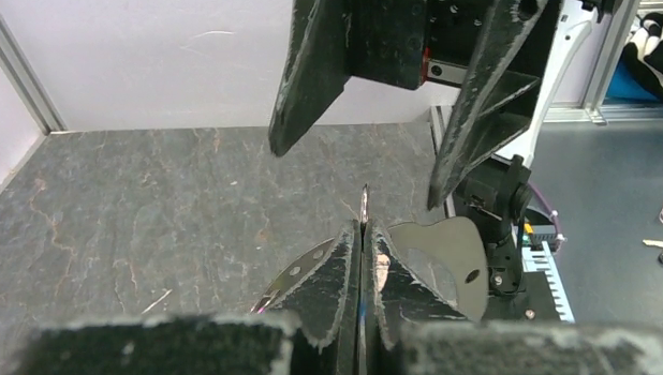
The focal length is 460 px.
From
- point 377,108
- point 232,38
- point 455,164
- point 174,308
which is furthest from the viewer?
point 377,108

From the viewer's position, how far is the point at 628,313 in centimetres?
53.4

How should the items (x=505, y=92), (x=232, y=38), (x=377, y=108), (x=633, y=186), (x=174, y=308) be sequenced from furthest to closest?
(x=377, y=108) > (x=232, y=38) > (x=633, y=186) > (x=174, y=308) > (x=505, y=92)

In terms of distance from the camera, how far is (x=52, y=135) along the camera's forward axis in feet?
2.922

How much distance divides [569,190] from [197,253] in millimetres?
553

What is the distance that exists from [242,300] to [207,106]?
42.5 cm

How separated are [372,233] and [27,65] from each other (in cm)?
92.0

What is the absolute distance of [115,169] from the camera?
803 millimetres

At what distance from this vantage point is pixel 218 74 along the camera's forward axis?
32.86 inches

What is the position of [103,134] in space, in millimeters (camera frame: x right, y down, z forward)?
(-414, -98, 877)

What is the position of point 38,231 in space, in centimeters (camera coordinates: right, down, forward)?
(-42.8, 6.5, 71.5)

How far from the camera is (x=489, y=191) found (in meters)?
0.529

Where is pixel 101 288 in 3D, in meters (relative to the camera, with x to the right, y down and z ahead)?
(-0.299, 0.132, 0.633)

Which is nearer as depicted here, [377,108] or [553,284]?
[553,284]

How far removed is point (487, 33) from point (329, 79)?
0.084 metres

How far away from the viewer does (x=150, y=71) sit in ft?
2.752

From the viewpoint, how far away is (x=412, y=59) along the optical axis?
225 mm

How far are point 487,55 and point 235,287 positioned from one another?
1.695 feet

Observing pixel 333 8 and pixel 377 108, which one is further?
pixel 377 108

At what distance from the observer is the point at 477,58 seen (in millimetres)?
167

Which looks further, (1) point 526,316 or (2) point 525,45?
(1) point 526,316

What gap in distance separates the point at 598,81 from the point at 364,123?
423 mm

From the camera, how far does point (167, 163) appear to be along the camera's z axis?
0.805m
